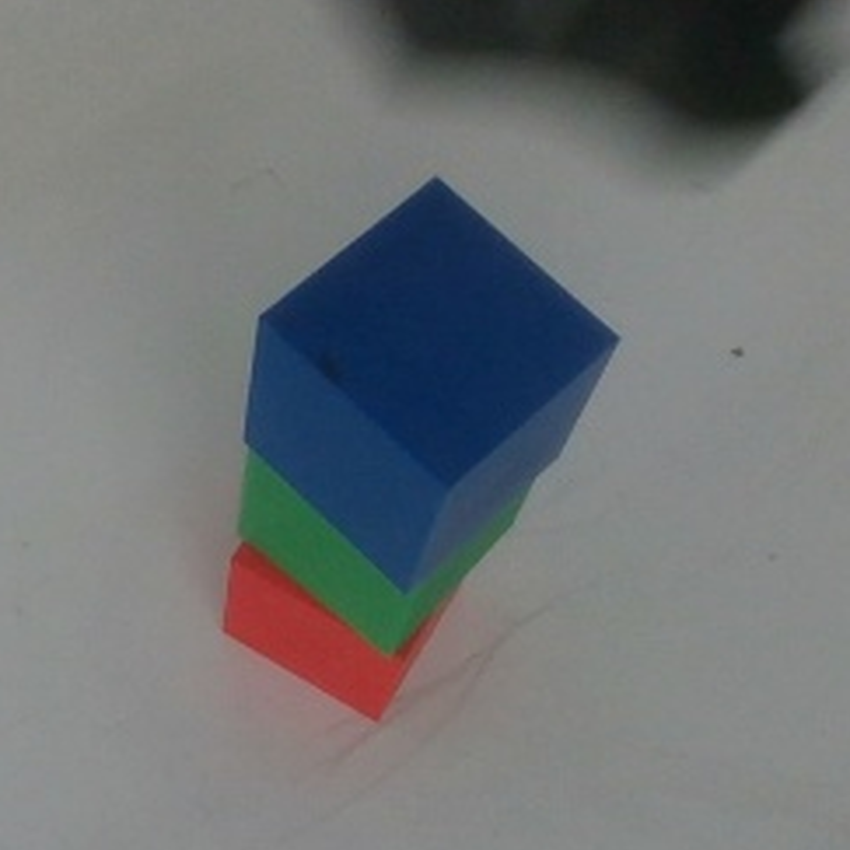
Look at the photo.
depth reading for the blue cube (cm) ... 30.0
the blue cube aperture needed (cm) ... 6.7
